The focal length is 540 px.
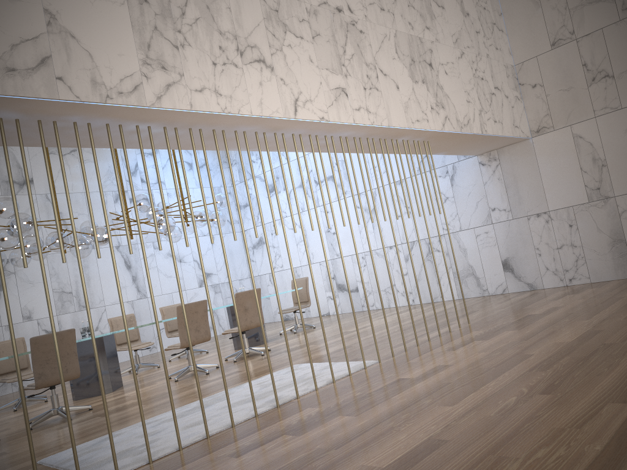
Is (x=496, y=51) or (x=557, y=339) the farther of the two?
(x=496, y=51)

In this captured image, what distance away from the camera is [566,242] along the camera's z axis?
8.78 metres

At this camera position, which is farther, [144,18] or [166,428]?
[166,428]

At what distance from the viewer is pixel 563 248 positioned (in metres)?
8.81

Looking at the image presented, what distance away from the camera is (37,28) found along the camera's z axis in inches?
138

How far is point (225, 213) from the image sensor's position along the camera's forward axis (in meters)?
14.3

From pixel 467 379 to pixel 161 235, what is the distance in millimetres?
6080

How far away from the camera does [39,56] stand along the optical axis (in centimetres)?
349

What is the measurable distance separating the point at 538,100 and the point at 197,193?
834 cm

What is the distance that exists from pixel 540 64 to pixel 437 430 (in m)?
7.41

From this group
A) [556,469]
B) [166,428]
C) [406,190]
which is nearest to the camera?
[556,469]

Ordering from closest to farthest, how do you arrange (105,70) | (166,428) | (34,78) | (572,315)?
(34,78) < (105,70) < (166,428) < (572,315)

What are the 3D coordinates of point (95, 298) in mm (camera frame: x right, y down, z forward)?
(-4603, 1353, 11483)

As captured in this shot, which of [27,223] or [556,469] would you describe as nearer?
[556,469]

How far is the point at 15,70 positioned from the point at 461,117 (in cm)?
560

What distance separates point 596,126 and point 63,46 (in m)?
7.62

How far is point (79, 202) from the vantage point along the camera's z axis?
1163 cm

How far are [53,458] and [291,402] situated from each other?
1986 mm

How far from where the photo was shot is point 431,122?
6810mm

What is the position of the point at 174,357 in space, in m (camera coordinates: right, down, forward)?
(-2.53, 2.23, 9.91)

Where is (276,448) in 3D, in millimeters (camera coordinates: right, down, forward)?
(-240, 1384, 3511)

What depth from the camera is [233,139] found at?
211 inches

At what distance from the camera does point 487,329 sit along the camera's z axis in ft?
20.7
